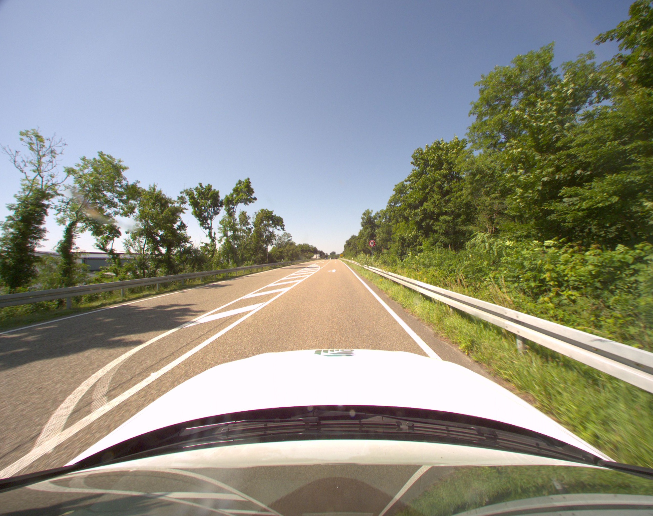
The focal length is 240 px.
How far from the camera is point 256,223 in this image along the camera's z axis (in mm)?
46577

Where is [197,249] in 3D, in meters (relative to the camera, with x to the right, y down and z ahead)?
(-13.65, -0.76, 24.97)

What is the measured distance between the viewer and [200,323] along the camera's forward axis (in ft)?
19.2

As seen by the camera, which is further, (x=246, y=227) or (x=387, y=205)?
(x=246, y=227)

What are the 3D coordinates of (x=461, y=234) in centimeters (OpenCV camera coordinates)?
(1200, -203, 2249)

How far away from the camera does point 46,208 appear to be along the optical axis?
11029 mm

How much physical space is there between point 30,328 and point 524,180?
1401cm

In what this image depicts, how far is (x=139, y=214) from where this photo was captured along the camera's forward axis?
49.7 feet

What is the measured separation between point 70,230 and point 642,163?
20.7m

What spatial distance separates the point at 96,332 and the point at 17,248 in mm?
9981

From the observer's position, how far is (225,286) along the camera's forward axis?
1377cm

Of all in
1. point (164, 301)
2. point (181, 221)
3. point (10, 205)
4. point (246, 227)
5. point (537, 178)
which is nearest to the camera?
point (537, 178)

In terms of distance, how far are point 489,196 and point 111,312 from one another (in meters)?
19.9

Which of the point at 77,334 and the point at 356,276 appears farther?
the point at 356,276

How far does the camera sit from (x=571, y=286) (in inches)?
223

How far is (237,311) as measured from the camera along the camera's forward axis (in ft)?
23.2

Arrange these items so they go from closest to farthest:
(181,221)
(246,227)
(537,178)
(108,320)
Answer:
(108,320) < (537,178) < (181,221) < (246,227)

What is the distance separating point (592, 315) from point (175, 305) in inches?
423

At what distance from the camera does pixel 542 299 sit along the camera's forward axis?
5.17m

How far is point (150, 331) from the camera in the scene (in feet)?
17.2

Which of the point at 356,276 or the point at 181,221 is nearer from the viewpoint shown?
the point at 356,276

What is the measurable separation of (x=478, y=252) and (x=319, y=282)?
8.31 meters

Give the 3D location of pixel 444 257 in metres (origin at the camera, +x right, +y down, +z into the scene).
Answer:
(7.28, 0.04, 15.74)
